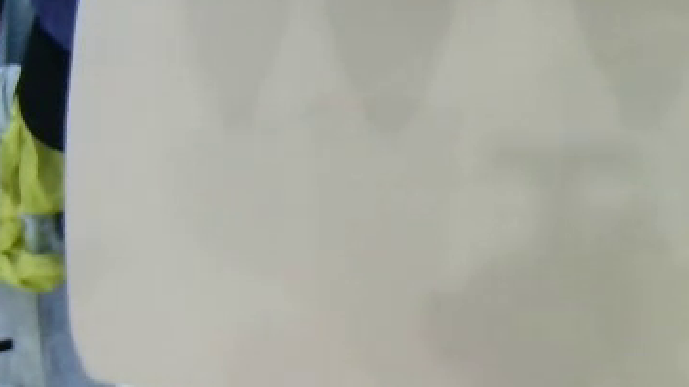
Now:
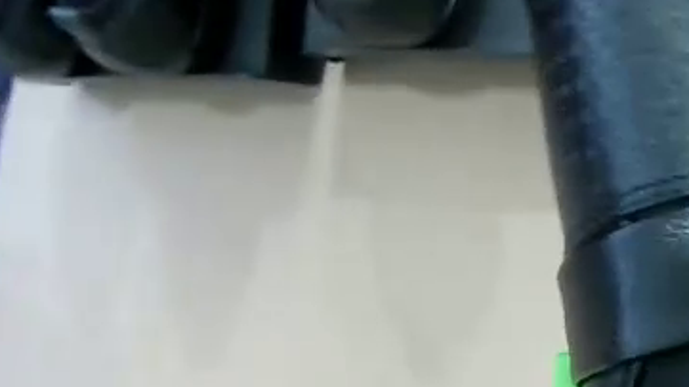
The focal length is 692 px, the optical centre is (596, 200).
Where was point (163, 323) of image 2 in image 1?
[334, 97]
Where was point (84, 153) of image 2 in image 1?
out of view
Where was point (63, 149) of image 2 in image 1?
out of view
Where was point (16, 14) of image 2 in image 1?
out of view
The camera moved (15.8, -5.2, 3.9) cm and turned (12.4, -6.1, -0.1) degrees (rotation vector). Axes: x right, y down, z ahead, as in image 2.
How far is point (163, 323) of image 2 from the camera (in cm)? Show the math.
Same point in image 1: (334, 97)
Lens distortion: too large to triangulate
Depth ≈ 37.0 cm
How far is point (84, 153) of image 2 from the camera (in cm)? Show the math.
Same point in image 1: out of view, so can't triangulate
Depth ≈ 39.7 cm
